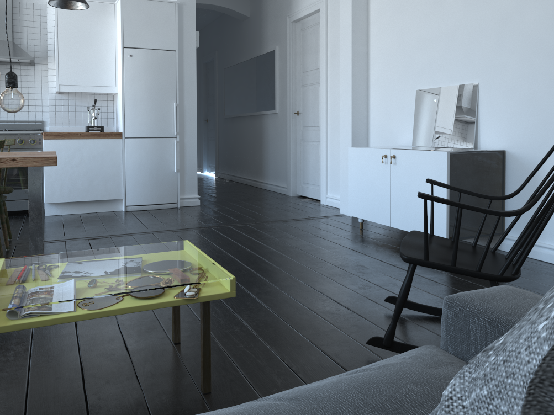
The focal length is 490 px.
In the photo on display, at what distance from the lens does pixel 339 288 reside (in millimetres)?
2765

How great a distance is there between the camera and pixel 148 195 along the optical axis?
18.0 feet

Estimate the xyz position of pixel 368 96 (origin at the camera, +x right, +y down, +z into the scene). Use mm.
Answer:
(943, -1140, 4898)

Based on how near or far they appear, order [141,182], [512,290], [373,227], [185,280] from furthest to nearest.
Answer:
[185,280] → [141,182] → [373,227] → [512,290]

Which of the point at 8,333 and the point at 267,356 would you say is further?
the point at 8,333

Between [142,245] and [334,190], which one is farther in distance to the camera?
[334,190]

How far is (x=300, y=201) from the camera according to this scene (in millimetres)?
6172

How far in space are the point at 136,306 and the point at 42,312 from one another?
9.9 inches

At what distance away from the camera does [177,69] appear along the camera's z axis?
5.43m

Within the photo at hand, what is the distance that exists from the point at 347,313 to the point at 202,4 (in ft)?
20.8

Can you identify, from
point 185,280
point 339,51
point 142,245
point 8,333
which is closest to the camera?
point 8,333

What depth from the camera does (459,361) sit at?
43.2 inches

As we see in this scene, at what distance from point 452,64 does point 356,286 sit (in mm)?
2142

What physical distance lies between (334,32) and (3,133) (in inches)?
146

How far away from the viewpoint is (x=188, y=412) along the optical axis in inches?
62.5

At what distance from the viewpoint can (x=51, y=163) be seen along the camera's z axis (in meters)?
3.11

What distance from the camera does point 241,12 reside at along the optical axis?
7546mm

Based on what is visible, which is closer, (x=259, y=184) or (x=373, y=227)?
(x=373, y=227)

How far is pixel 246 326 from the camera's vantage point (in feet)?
7.37

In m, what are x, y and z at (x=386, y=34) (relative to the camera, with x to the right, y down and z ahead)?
(1.06, -1.67, 4.55)

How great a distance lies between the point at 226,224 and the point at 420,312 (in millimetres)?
2534

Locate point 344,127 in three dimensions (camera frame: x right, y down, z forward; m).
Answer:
(0.71, -0.83, 4.99)

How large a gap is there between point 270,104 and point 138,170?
2.46 m
